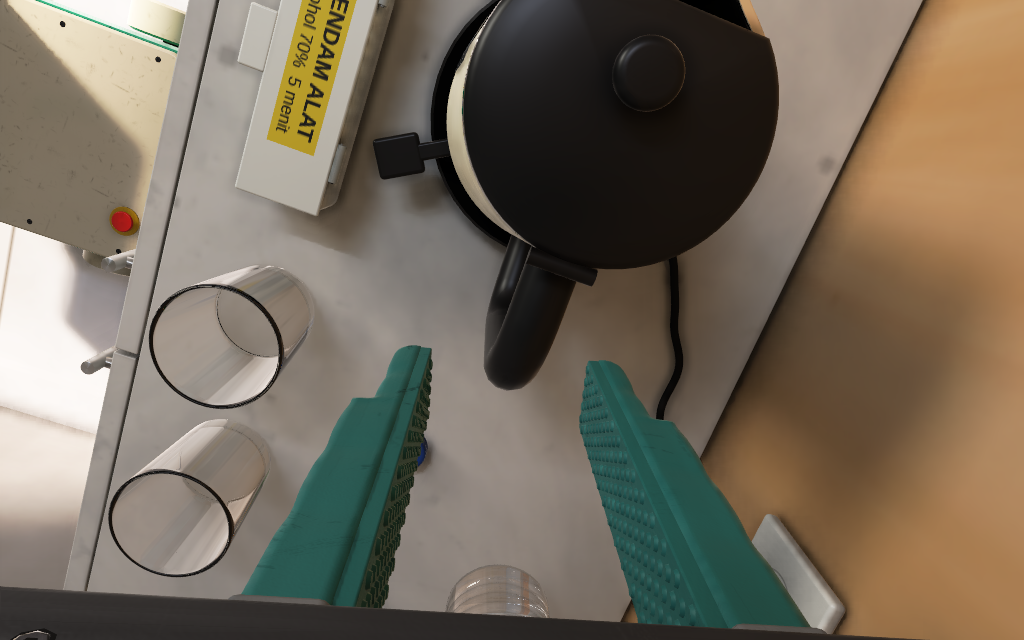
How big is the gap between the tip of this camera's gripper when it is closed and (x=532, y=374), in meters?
0.078

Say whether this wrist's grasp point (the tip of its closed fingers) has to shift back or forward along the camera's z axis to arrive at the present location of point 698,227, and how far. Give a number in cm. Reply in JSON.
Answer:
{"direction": "forward", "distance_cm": 4.0}

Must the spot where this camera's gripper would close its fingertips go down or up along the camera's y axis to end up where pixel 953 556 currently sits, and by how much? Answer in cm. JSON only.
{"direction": "down", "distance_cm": 7.9}

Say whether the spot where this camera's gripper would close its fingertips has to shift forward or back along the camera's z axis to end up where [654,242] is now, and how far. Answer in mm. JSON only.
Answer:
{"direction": "forward", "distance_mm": 40}

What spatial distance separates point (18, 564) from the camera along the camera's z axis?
101.8 centimetres

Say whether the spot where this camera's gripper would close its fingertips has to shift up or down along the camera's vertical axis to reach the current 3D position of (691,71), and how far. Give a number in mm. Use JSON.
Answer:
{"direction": "up", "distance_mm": 111}

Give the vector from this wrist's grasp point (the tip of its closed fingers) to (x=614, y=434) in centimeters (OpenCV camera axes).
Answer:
(2.7, 0.6, -4.8)

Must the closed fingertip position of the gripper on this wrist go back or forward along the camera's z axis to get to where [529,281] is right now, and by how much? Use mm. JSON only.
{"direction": "forward", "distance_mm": 61}

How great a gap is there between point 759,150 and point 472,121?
108 mm

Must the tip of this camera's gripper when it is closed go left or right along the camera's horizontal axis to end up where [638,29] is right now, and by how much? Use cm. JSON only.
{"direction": "right", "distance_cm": 4.6}

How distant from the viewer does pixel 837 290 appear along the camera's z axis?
417 millimetres

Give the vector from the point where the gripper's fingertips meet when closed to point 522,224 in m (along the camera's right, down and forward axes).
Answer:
(0.006, -0.059, 0.039)

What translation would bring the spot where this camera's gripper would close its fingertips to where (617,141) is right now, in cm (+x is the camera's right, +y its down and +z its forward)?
(4.0, -8.7, 2.6)

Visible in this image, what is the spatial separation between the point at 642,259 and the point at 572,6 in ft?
0.311

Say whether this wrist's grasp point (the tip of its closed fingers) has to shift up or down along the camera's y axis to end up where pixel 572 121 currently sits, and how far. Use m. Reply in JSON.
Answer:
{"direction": "up", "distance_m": 0.094}

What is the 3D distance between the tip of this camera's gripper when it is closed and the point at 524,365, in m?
0.069

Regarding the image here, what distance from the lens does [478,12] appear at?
40.5 cm

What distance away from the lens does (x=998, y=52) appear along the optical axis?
34.8cm

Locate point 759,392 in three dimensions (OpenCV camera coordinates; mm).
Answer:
(181, 53, 468)

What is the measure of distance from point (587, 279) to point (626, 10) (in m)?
0.097
